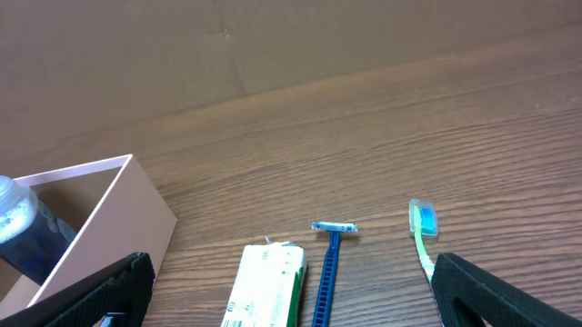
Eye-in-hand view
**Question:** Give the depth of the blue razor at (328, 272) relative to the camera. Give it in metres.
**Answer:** 0.253 m

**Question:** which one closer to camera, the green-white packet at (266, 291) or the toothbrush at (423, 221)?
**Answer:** the green-white packet

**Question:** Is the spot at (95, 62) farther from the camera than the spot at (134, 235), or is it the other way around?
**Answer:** the spot at (95, 62)

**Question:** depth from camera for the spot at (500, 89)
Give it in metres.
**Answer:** 0.433 m

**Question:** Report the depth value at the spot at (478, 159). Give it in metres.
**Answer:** 0.332 m

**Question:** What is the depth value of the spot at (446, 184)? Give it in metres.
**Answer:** 0.314 m

